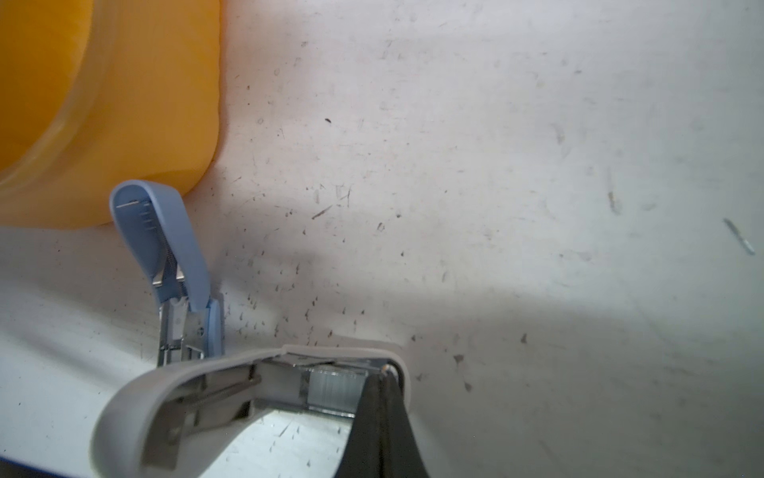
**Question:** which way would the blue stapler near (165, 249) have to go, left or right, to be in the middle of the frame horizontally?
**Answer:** Right.

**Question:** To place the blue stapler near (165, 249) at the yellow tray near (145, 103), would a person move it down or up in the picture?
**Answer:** Up.

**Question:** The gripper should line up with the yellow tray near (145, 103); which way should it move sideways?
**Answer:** Left.

